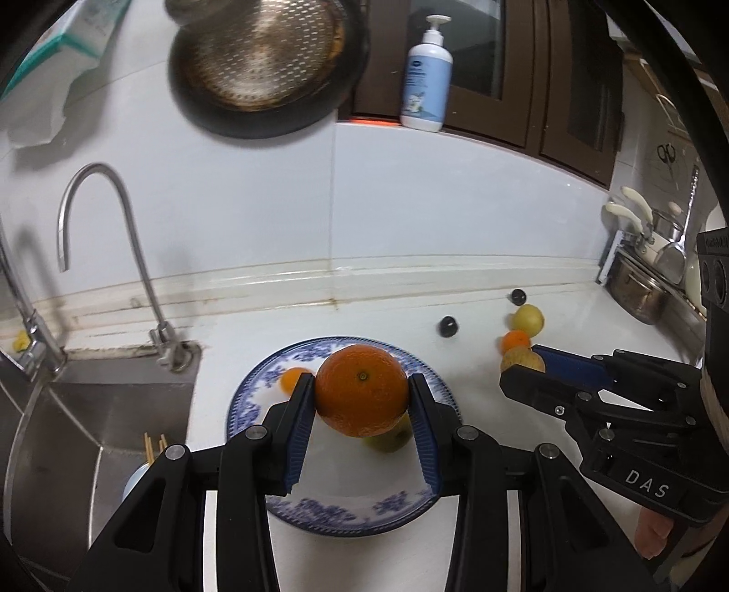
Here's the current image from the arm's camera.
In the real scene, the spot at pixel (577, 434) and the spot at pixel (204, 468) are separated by 135 millimetres, point to point.
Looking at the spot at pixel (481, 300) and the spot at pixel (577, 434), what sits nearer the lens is the spot at pixel (577, 434).
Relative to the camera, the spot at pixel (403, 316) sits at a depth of 393 millimetres.
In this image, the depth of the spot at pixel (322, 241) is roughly 366 millimetres.
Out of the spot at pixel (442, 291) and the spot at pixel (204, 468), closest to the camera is the spot at pixel (204, 468).
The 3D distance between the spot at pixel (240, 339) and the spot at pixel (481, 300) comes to 378 millimetres.
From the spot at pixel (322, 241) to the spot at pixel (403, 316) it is 152 millimetres.
